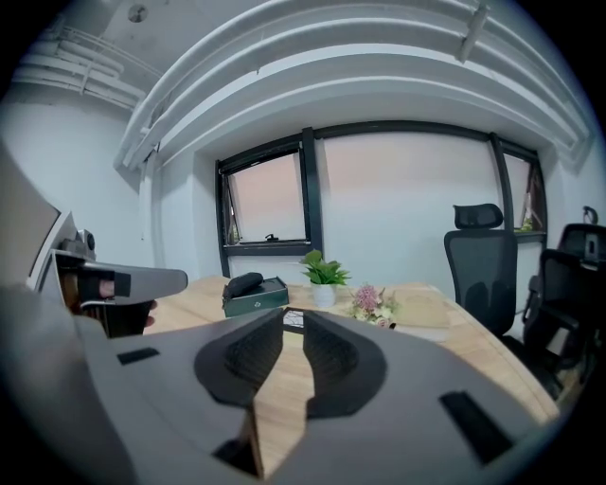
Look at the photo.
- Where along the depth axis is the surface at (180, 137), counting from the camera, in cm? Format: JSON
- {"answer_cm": 91.1}
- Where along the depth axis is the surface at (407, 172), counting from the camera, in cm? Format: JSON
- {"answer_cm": 78.0}
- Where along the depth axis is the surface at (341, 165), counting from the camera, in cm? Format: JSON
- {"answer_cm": 92.2}
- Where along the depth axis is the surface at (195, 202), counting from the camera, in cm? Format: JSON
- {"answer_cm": 99.6}
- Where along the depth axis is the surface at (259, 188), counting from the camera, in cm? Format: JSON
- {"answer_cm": 121.5}
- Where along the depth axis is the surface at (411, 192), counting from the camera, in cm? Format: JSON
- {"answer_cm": 78.8}
